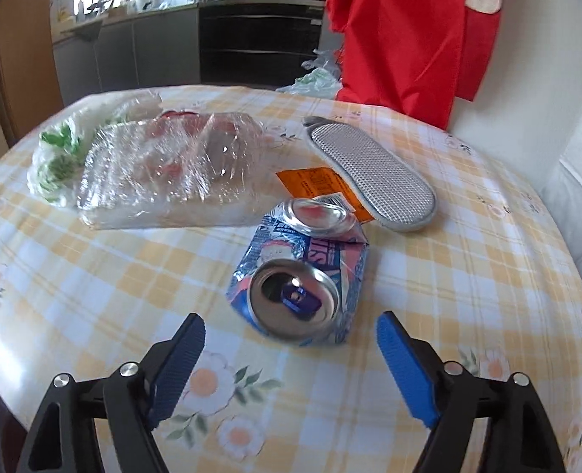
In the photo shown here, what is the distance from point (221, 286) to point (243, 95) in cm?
39.4

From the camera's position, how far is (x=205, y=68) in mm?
1670

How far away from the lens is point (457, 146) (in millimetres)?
383

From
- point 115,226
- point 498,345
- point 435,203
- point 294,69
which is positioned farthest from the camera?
point 294,69

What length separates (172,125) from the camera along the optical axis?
20.6 centimetres

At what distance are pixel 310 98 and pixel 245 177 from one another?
331mm

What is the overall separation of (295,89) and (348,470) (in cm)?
122.1

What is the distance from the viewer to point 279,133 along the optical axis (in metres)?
0.33

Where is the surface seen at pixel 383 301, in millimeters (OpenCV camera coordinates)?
(67, 47, 177)

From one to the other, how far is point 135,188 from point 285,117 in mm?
258

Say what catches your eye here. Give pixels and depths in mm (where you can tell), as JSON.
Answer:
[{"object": "crushed drink can", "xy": [298, 272], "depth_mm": 155}, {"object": "grey mesh insole", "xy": [371, 178]}, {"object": "orange label", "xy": [313, 182], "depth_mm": 241}, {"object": "clear plastic food tray", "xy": [169, 167]}, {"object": "checked tablecloth", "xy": [441, 282], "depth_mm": 192}]

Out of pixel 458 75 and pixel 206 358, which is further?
pixel 458 75

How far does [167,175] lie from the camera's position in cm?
19.6

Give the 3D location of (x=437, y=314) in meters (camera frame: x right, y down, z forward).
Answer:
(0.113, 0.059, 0.172)

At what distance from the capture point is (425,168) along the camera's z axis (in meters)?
0.32

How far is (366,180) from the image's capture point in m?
0.23

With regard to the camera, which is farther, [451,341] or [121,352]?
[451,341]

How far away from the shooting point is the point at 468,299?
182 millimetres
